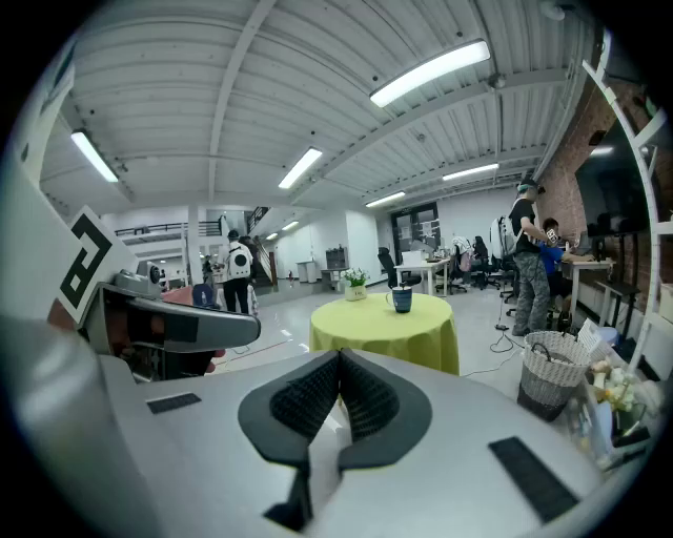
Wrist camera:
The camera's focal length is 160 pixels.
Question: what is distance of the point at column 317, row 274 to the camera
a: 3.6 metres
b: 5.2 metres
Answer: b

Question: Give the depth of the cup near column 401, row 301 relative to the camera.
a: 0.6 metres
b: 2.1 metres
c: 1.1 metres
Answer: a

Question: Say whether the point at column 276, row 184 is located less than 2 metres from the camera that shot this.
a: No
b: Yes
Answer: a

Question: Of the point at column 376, row 213 and the point at column 451, row 269, which is a longer way from the camera?
a: the point at column 376, row 213
b: the point at column 451, row 269
Answer: a

